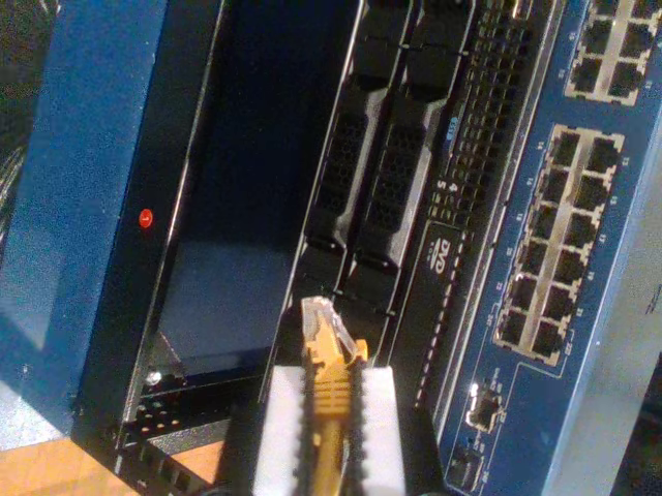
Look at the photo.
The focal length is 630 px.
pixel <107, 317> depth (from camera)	378 millimetres.
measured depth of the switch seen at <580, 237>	235 millimetres.
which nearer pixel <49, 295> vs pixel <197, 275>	Pixel <49, 295>.
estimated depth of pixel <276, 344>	295 millimetres.
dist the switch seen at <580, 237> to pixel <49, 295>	281 millimetres.
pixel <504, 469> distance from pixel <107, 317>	246 millimetres.
